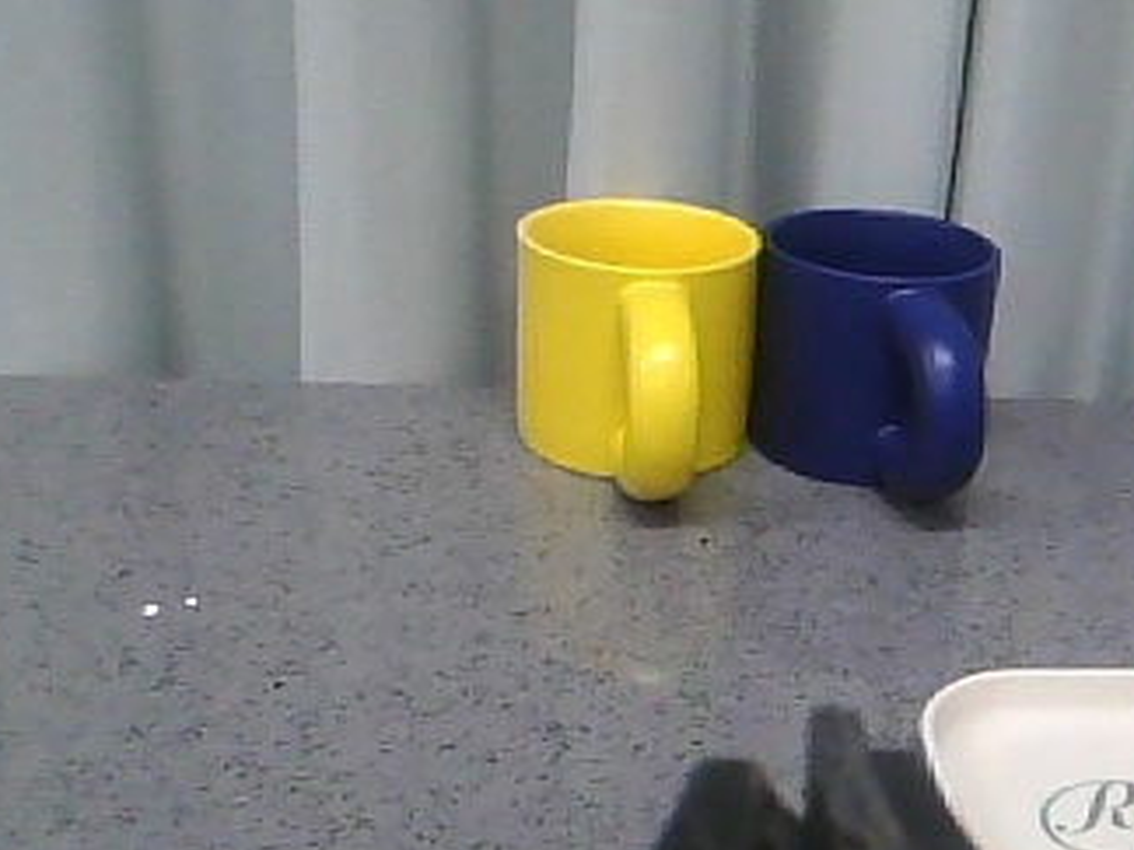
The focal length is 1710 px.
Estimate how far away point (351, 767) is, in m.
0.447
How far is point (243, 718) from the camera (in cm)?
46.4
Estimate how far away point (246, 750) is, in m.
0.451
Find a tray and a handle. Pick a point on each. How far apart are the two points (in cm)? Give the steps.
Tray: at (1055, 764), depth: about 46.8 cm
Handle: at (929, 452), depth: about 58.1 cm
Gap in the image plane: about 9.0 cm
Depth gap = 58.1 - 46.8 = 11.3 cm
Distance = sqrt(gap in the image plane^2 + depth gap^2) = sqrt(9.0^2 + 11.3^2) = 14.4 cm
